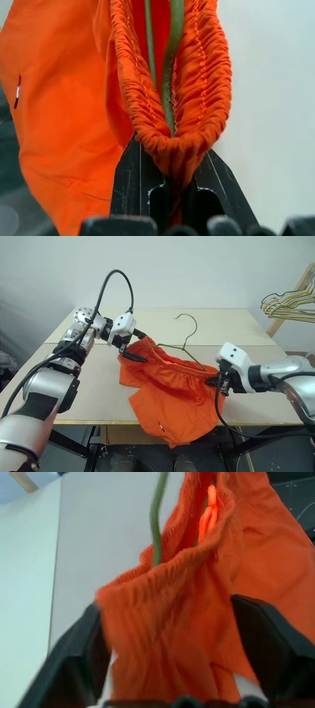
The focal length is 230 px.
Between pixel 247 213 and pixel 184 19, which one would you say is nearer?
pixel 247 213

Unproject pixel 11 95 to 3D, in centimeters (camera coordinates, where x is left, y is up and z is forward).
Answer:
(14.8, 2.3, 22.0)

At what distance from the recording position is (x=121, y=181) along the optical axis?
0.061 m

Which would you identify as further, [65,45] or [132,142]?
[65,45]

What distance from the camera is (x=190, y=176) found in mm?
64

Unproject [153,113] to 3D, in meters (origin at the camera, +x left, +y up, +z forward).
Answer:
(0.001, 0.002, 0.067)

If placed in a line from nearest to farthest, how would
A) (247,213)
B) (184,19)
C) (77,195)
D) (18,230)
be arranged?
(247,213)
(184,19)
(77,195)
(18,230)

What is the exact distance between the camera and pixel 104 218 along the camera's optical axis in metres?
0.048

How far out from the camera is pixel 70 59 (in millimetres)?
230

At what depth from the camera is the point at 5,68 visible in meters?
0.226

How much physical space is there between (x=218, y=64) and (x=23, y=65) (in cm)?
22.5

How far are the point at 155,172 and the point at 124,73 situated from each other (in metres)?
0.031

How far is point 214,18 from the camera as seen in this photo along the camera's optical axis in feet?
0.248

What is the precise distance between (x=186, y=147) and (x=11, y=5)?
0.284 meters

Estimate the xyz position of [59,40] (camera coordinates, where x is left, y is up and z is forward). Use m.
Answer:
(0.104, 0.082, 0.232)

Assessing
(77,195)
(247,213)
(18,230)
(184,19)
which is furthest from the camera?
(18,230)

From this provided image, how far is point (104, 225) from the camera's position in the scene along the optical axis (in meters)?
0.048

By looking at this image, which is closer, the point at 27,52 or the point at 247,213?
the point at 247,213

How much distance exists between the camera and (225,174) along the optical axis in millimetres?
66

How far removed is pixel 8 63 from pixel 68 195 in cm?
15.1

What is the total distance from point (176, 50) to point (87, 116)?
15.2cm

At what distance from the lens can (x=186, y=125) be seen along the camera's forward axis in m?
0.066
